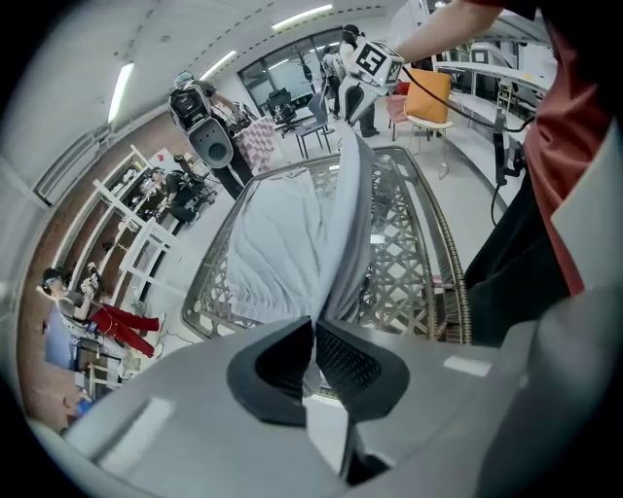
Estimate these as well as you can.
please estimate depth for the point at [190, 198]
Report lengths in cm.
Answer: 231.5cm.
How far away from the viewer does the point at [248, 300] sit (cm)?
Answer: 28.4cm.
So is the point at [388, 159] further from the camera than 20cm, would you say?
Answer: Yes.
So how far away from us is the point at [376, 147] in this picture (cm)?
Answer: 41.8cm.
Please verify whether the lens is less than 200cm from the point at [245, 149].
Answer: Yes.
